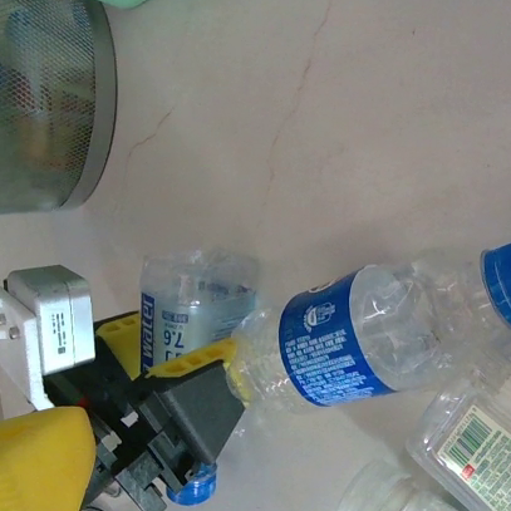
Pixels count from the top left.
### To drag the blue-capped bottle at x=386, y=329 toward the middle of the image, which side of it do you hold, right or left? Return JSON.
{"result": "left"}

### Where would you grab the blue-capped bottle at x=386, y=329, its right or left side, to pull it in toward the middle of the image? Return JSON.
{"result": "left"}

